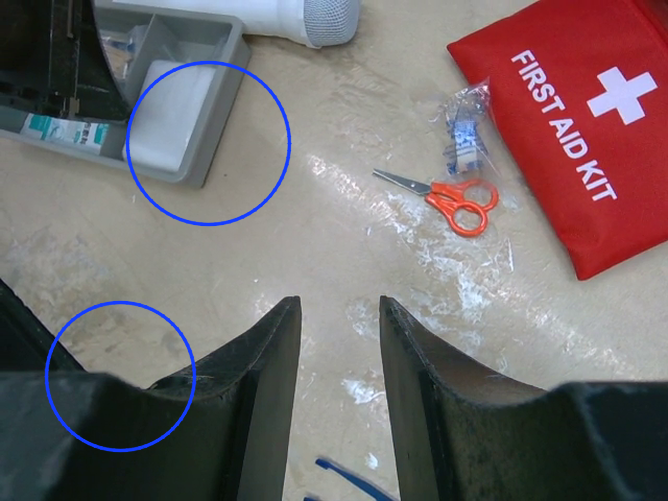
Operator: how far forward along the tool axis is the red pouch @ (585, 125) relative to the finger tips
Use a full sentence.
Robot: The approach depth from the fingertips to the red pouch @ (585, 125) is about 5.6 inches.
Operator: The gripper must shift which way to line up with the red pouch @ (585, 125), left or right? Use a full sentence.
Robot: For alignment with the red pouch @ (585, 125), the direction of travel is right.
